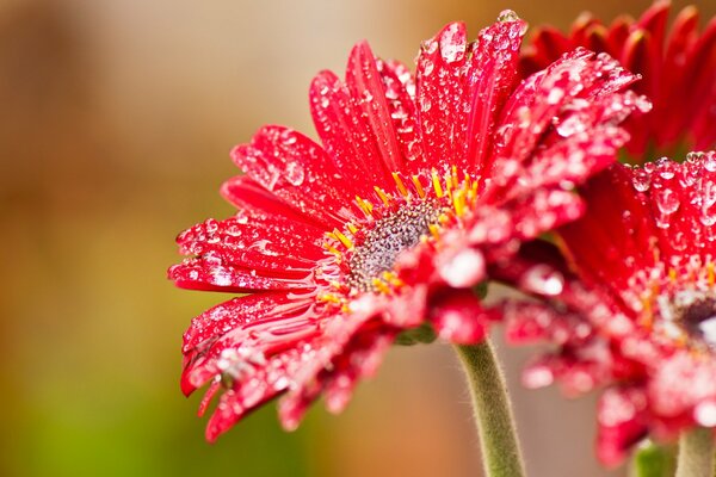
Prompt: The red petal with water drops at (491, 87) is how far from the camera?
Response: 9 in

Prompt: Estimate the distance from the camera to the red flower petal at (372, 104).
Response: 10 in

